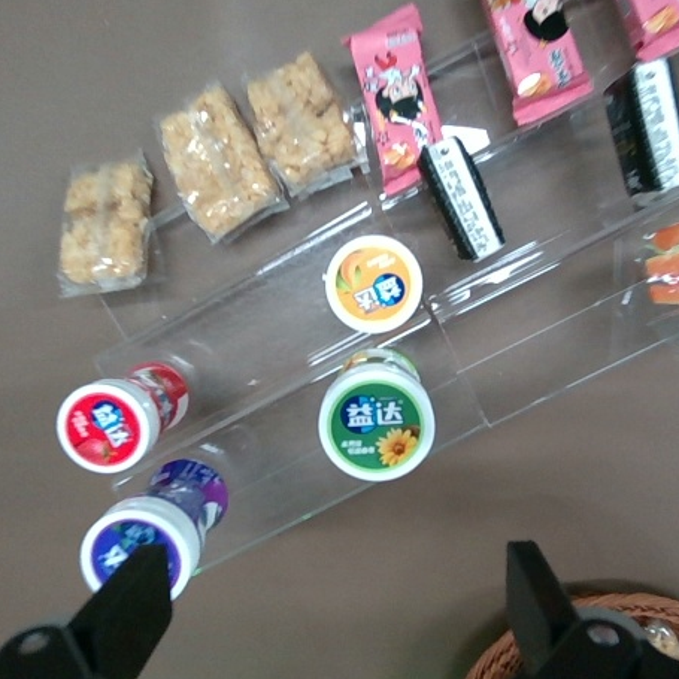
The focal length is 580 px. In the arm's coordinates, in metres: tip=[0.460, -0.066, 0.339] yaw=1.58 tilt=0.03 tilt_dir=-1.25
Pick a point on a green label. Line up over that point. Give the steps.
Green label: at (375, 423)
Spot straight below the gripper: (368, 427)
Gap right in the image ≈ 0.003 m
Gap up in the image ≈ 0.002 m
Image right, in the arm's axes = (cos(yaw), sin(yaw)) = (cos(1.58), sin(1.58)) = (-0.009, 1.000)
Image up, in the arm's axes = (-sin(yaw), cos(yaw)) = (-1.000, -0.009)
Move = gap right × image right + gap up × image up = 0.003 × (-0.009, 1.000) + 0.002 × (-1.000, -0.009) = (-0.002, 0.003) m
Goal = tip + move = (0.460, -0.066) + (-0.002, 0.003) = (0.458, -0.063) m
Distance to move = √((-0.002)² + 0.003²) = 0.004 m
Lined up already (within 0.02 m)? 0.004 < 0.02, so yes
